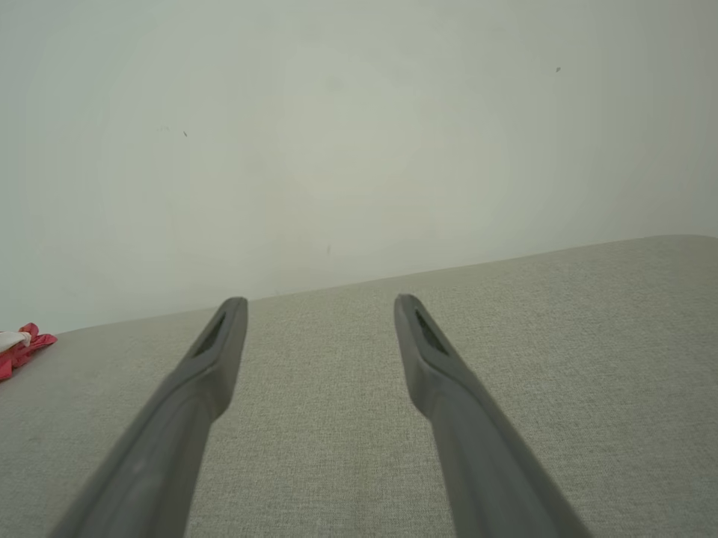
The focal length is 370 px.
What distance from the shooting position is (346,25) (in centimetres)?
51.4

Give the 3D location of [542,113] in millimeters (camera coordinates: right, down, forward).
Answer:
(264, -224, 545)

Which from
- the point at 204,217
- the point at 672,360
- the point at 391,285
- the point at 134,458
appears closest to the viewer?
the point at 134,458

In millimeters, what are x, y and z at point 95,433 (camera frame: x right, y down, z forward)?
(-227, 143, 298)

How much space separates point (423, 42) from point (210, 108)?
0.336 m

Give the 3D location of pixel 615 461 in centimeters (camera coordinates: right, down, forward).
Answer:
(13.9, 10.4, 20.4)

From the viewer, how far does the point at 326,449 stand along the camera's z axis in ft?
0.800

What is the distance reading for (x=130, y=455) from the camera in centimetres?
5.8

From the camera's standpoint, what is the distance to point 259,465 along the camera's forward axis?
9.52 inches

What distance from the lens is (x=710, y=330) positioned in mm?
278

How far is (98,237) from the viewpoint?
0.673 metres

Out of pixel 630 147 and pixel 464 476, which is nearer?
pixel 464 476

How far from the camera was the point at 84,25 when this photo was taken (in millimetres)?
527

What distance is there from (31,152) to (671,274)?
0.950 m

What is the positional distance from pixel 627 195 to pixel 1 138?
1.068m

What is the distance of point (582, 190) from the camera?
585 mm

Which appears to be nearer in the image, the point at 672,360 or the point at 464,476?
the point at 464,476

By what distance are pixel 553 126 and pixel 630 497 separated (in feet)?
1.661

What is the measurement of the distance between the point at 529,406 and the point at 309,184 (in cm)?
47.0

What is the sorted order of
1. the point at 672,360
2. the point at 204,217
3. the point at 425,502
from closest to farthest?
the point at 425,502, the point at 672,360, the point at 204,217

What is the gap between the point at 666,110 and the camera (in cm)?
53.1

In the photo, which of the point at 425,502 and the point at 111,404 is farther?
the point at 111,404

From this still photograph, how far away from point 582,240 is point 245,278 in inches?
22.99
